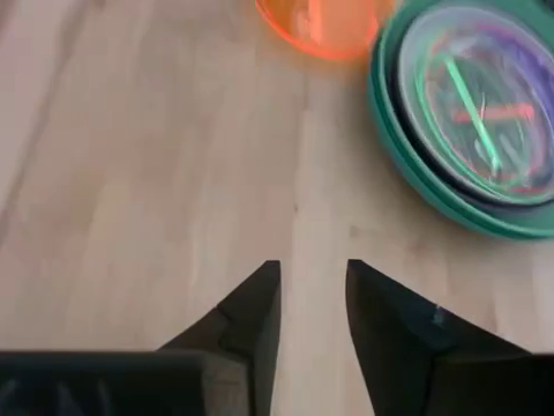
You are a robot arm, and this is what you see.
closer: the point at (152, 273) or the point at (172, 56): point at (152, 273)
the point at (85, 317) camera distance (inches): 8.7
distance between the point at (16, 58) and the point at (172, 56) (inches): 4.2
the point at (553, 282) minus the point at (148, 295) depth (inches): 4.0
the point at (179, 119) range from camera (inches): 11.0
